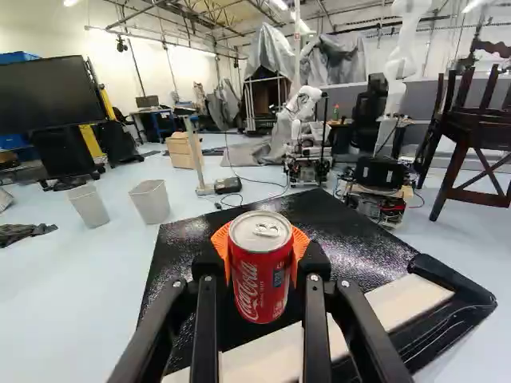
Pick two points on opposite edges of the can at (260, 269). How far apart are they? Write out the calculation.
Physical span ≈ 11.5 cm
Endpoints: (260, 211), (260, 323)
Apparent span = 323 − 211 = 112 px
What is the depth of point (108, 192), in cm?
278.8
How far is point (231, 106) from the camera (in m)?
7.527
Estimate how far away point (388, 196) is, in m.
1.542
